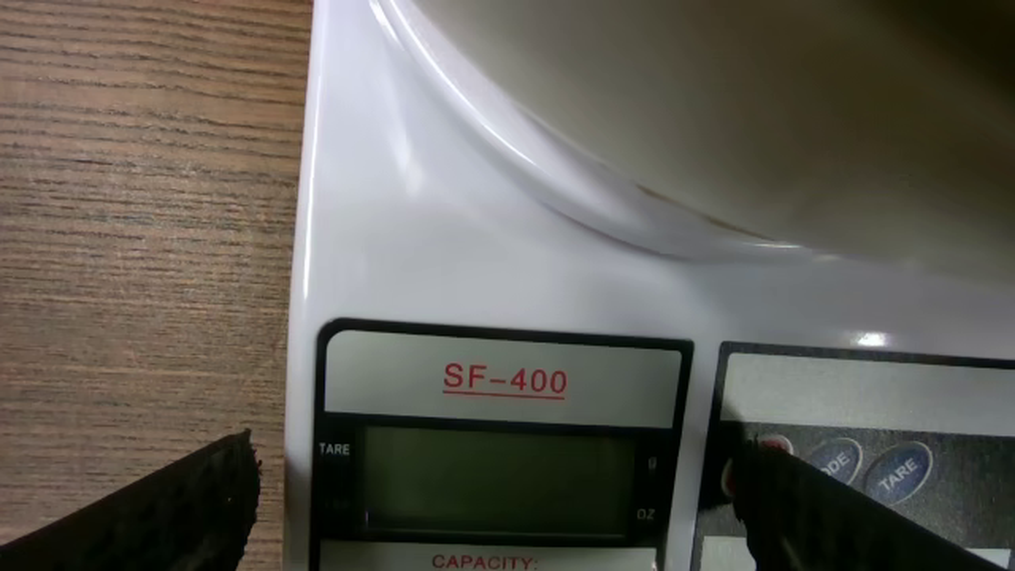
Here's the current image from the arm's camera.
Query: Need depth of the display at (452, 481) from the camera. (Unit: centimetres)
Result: Roughly 9.5 cm.
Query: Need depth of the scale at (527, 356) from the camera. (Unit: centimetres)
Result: Roughly 9.3 cm.
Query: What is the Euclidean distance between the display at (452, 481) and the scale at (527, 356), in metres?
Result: Roughly 0.027 m.
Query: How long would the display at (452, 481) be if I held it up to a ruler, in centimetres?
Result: Roughly 5.0 cm.
